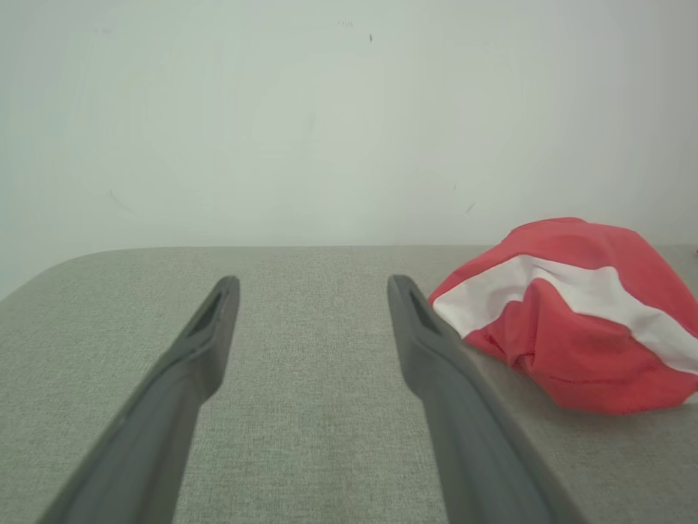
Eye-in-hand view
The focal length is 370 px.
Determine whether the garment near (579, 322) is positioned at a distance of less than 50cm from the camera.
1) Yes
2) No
1
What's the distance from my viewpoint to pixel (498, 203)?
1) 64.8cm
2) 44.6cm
1
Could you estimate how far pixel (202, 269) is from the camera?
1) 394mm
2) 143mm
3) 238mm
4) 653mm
1
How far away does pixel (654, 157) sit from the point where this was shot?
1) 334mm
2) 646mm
2
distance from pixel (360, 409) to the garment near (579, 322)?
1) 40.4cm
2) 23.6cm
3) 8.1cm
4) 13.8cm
4
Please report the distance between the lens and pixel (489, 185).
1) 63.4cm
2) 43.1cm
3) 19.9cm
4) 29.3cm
1
